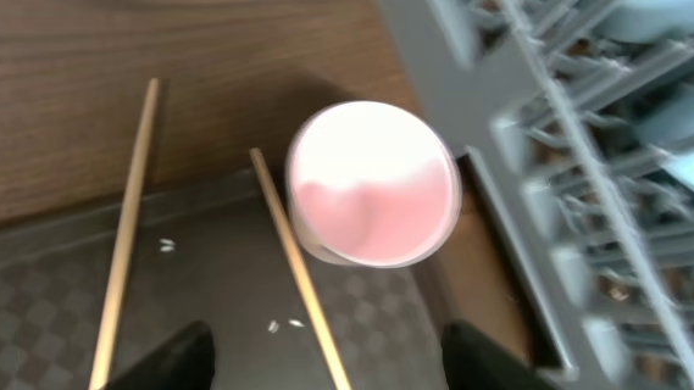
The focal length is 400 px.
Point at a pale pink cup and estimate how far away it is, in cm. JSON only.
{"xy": [371, 170], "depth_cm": 22.4}
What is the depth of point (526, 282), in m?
0.248
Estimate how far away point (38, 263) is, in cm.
21.5
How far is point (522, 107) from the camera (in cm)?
21.1
